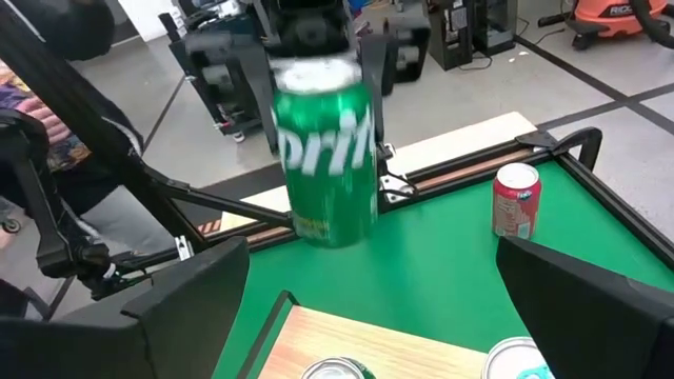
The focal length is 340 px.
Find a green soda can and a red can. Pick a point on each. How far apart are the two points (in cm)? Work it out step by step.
Green soda can: pixel (323, 117), depth ≈ 19.1 cm
Red can: pixel (518, 187), depth ≈ 47.7 cm
Gap in the image plane ≈ 26.6 cm
Depth gap = 47.7 − 19.1 = 28.6 cm
Straight-line distance = √(gap in the image plane² + depth gap²) = √(26.6² + 28.6²) = 39.1 cm
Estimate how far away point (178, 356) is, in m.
0.069
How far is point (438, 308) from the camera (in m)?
0.514
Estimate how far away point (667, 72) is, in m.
1.954
